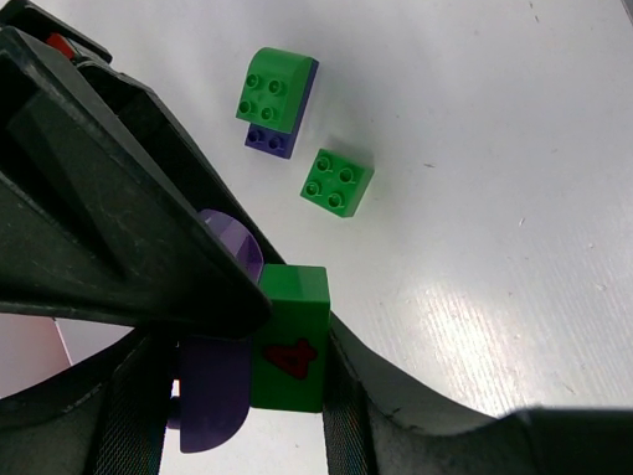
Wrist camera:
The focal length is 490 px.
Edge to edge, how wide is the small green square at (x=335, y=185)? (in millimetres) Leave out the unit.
35
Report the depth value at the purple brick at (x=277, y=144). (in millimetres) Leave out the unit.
313
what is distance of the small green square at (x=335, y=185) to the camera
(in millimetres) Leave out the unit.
289
